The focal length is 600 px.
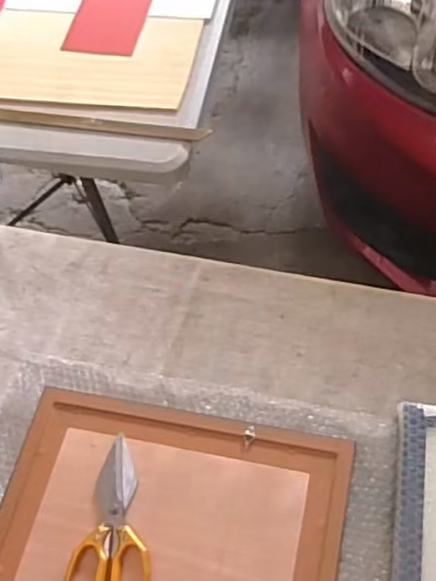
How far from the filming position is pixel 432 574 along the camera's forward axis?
612 mm

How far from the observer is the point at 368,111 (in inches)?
50.66

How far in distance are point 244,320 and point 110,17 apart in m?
0.73

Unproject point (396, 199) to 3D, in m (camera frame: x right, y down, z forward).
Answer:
(0.402, -0.199, 1.370)

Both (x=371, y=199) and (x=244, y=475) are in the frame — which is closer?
(x=244, y=475)

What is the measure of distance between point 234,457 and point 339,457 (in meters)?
0.13

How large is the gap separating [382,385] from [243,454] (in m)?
0.20

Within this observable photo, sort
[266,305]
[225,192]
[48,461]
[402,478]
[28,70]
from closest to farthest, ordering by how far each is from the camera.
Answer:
1. [402,478]
2. [48,461]
3. [266,305]
4. [28,70]
5. [225,192]

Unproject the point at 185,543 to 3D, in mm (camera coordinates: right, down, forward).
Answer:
(-39, 294, 660)

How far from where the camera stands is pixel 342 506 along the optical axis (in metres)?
0.67

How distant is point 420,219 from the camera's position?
1.36 metres

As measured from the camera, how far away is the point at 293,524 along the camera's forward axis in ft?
2.17

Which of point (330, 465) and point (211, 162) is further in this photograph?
point (211, 162)

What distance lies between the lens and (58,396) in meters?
0.80

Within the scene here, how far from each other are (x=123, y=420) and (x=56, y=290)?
0.25 metres

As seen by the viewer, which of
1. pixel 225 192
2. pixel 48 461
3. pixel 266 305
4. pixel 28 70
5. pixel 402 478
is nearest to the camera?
pixel 402 478

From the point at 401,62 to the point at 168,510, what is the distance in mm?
970

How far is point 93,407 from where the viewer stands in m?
0.78

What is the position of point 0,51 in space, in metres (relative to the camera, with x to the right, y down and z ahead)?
(-0.412, -0.446, 1.232)

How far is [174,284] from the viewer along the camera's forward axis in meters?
0.88

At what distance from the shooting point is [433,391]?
0.75 m

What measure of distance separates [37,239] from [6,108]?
0.31 metres

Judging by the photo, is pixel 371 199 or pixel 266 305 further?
pixel 371 199
